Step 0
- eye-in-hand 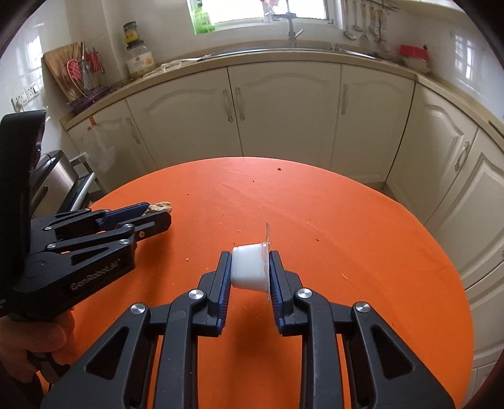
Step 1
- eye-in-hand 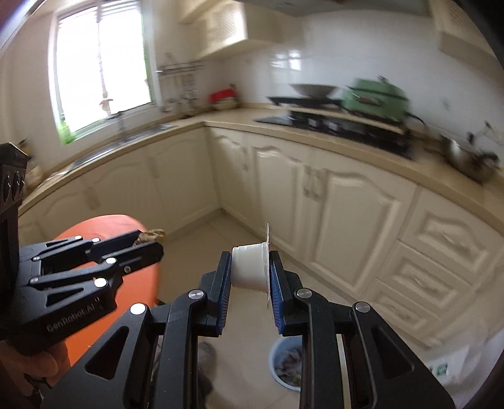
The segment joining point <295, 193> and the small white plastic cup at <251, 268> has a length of 29.9 inches.
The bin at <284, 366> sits 22.9 inches from the camera.
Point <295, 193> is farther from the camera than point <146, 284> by 21.2 inches.
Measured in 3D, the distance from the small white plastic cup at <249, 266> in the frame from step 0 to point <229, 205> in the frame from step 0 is 3.7 inches.
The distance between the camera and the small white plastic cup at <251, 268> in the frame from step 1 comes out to 4.3 inches.
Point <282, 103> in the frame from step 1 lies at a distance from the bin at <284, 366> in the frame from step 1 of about 45.4 inches.
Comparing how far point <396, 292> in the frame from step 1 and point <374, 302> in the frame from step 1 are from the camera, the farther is point <374, 302> in the frame from step 1.
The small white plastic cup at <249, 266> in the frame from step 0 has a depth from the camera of 4.2 inches.
